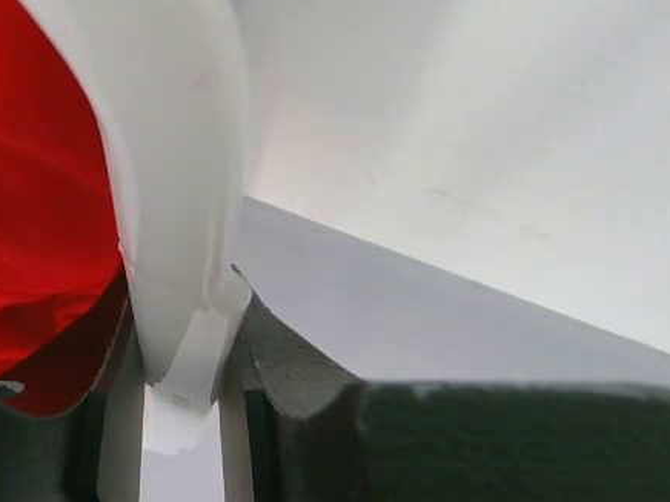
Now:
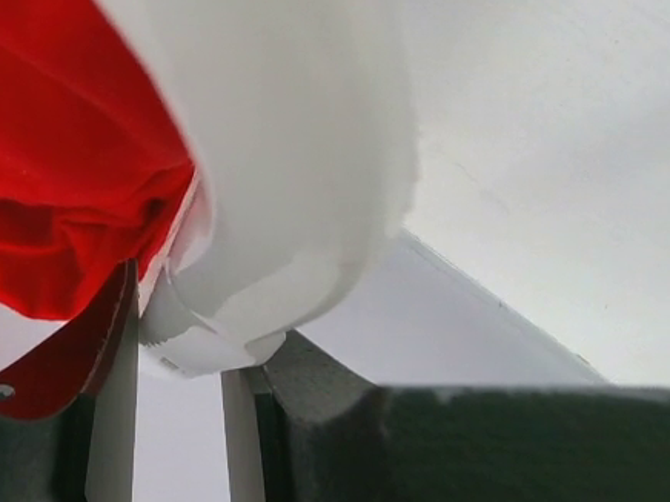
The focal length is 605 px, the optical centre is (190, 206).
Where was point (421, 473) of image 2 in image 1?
on the gripper
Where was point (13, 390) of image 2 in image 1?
on the gripper
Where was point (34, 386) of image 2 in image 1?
on the gripper
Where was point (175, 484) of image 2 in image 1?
out of view
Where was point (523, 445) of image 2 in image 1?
on the gripper
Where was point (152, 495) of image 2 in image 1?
out of view
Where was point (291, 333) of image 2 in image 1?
on the gripper
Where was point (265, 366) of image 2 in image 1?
on the gripper
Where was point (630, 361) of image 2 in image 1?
out of view
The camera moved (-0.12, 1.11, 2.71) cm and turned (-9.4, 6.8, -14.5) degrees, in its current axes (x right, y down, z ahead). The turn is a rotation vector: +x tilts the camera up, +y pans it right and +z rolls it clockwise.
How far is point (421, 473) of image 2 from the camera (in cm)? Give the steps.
Match in image 1: it moves with the camera, so can't triangulate
Depth ≈ 3.3 cm
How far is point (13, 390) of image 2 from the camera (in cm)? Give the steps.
Match in image 1: it moves with the camera, so can't triangulate
Depth ≈ 7.3 cm
